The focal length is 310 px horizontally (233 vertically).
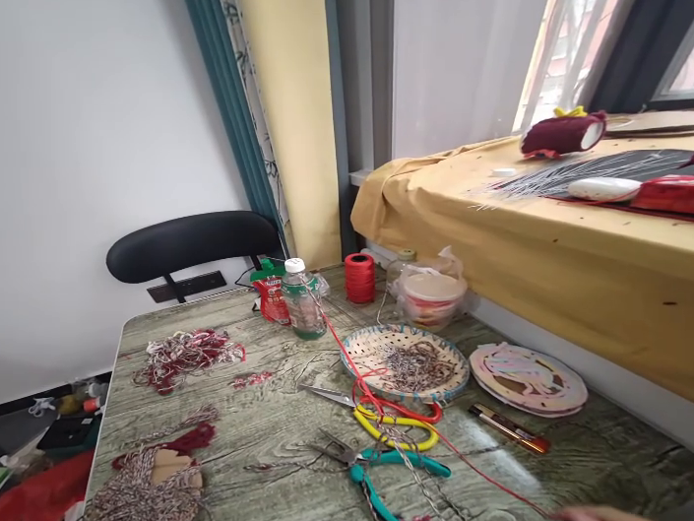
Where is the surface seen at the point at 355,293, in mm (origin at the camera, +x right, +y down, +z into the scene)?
(15, 93, 675)

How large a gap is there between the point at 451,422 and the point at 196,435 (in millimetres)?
357

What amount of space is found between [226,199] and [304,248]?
30.8cm

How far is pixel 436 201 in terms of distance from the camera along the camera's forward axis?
0.513 m

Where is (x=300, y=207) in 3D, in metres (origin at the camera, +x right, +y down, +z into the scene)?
(-0.108, -0.161, 0.709)

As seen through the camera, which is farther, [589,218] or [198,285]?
[198,285]

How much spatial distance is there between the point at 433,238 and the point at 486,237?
104 mm

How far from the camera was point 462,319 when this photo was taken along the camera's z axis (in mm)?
650

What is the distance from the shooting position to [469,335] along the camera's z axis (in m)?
0.608

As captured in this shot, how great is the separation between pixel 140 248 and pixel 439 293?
2.252 feet

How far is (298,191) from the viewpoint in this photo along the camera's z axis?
2.228 feet

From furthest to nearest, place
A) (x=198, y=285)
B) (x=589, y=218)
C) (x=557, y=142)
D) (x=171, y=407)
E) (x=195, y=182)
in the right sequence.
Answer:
(x=198, y=285)
(x=195, y=182)
(x=557, y=142)
(x=171, y=407)
(x=589, y=218)

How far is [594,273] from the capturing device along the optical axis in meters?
0.383

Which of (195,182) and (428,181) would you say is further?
(195,182)

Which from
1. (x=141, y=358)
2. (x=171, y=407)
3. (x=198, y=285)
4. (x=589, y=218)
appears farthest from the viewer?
(x=198, y=285)

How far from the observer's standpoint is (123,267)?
2.316 ft

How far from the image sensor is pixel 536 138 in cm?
60.7

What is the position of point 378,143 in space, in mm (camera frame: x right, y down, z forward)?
(56, -301, 640)

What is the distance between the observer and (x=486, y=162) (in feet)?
2.098

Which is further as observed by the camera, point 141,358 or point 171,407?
point 141,358

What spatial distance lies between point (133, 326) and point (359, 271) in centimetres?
55.6

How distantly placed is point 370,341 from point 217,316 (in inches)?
13.70

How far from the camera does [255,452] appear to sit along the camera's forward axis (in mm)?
389
